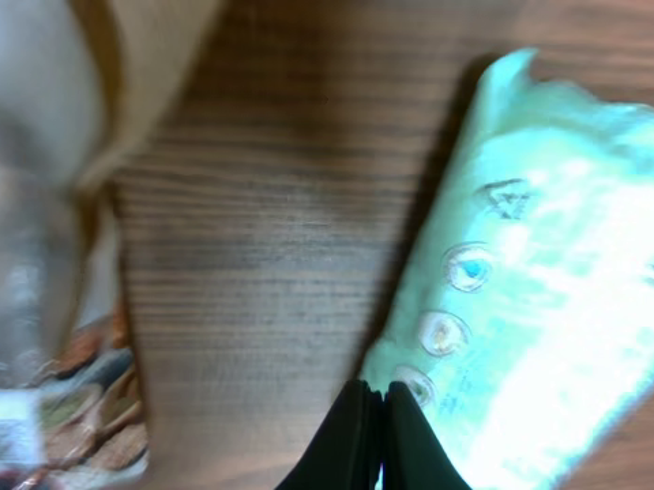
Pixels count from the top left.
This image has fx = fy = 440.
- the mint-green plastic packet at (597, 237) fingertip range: 63 millimeters
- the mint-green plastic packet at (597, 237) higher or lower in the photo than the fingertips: higher
